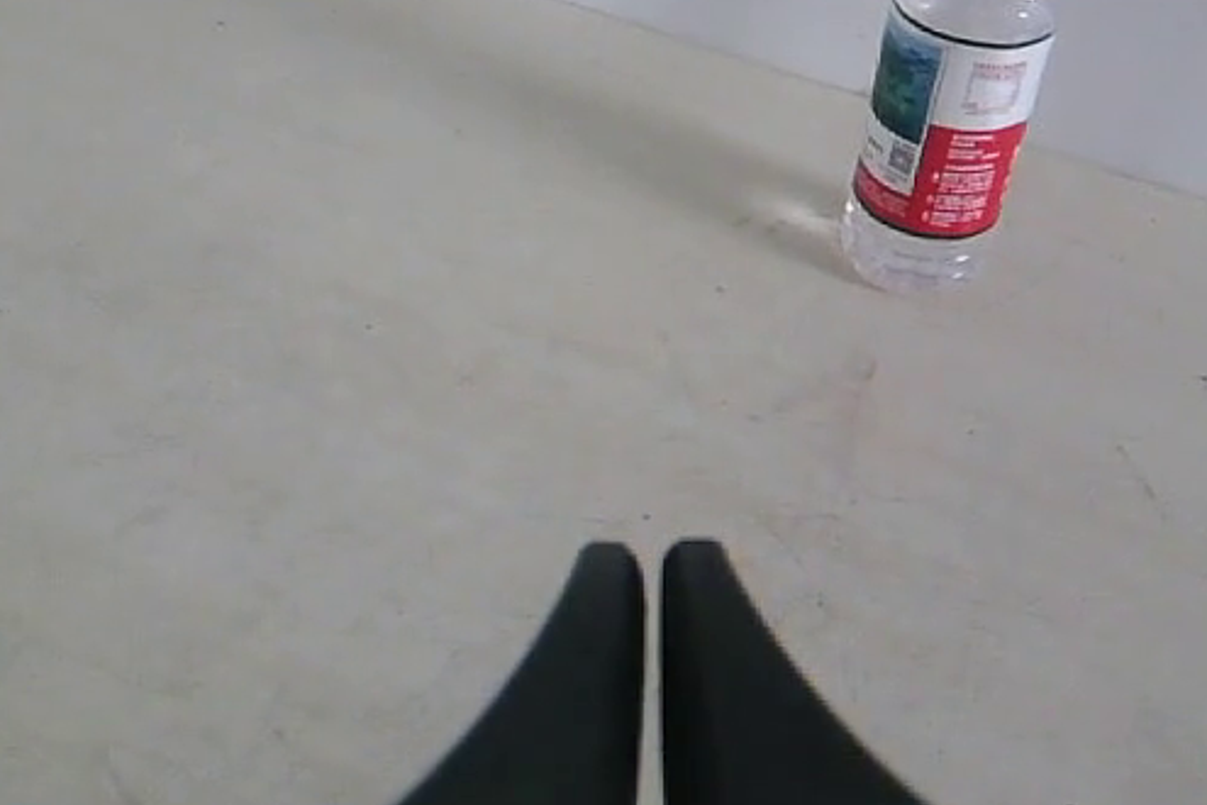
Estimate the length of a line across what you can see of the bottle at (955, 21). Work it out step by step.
True size ~ 6.1 cm
Opposite edges: (890, 7), (1051, 43)
Size in pixels = sqrt((1051 - 890)**2 + (43 - 7)**2) = 165 px
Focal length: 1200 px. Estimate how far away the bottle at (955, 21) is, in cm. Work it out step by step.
Distance = focal length * true size / size in pixels = 1200 * 6.1 / 165 = 44.4 cm
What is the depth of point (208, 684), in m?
0.35
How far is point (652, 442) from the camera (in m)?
0.44
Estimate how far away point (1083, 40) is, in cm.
57.7
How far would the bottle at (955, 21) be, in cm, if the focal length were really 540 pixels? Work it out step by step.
Distance = focal length * true size / size in pixels = 540 * 6.1 / 165 = 20.0 cm
